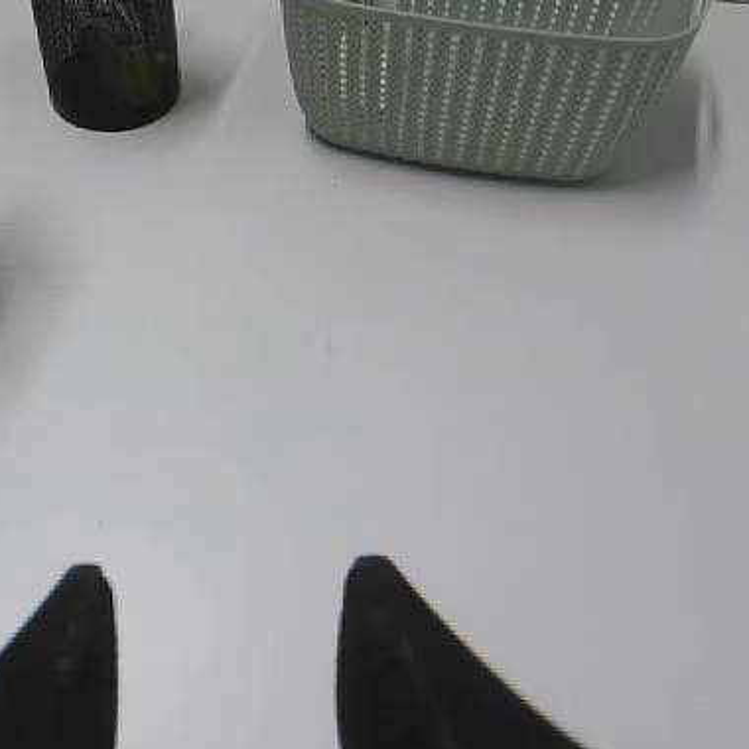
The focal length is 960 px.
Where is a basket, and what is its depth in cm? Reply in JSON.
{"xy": [495, 79], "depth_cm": 45.0}
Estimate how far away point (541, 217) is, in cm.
48.1
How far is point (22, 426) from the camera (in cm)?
41.2
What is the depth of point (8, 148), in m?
0.526
